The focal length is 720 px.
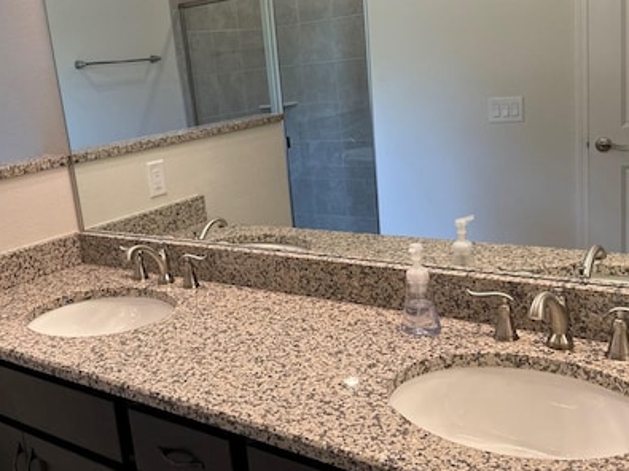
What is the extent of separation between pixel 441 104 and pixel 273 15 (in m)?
0.50

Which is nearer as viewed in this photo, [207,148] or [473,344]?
[473,344]

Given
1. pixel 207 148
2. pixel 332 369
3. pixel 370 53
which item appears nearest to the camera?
pixel 332 369

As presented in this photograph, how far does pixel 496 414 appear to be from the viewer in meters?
1.25

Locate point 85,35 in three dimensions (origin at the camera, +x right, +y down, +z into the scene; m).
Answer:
(-0.69, -0.60, 2.10)

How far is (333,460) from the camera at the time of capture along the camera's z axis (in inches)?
39.8

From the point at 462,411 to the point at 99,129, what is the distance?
4.65 feet

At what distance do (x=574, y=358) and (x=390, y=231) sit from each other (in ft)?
1.61

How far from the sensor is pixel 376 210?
5.31 feet

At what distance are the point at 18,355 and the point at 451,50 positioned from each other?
1.08 meters

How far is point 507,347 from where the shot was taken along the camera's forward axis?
4.31ft

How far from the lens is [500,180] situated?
1431mm

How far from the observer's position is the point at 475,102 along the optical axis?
143 cm

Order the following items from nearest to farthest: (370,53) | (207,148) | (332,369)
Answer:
(332,369) → (370,53) → (207,148)

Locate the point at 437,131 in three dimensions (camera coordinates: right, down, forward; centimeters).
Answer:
(25, -21, 149)

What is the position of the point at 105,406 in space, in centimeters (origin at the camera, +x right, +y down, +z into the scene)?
(-40, 33, 137)

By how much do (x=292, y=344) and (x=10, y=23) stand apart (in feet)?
5.08

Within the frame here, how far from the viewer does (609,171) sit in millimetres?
1317

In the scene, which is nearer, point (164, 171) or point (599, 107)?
point (599, 107)

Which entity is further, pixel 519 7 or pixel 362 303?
pixel 362 303

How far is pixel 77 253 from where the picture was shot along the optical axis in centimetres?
214

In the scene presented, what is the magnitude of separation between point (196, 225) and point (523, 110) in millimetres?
971

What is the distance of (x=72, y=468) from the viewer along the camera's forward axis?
58.7 inches
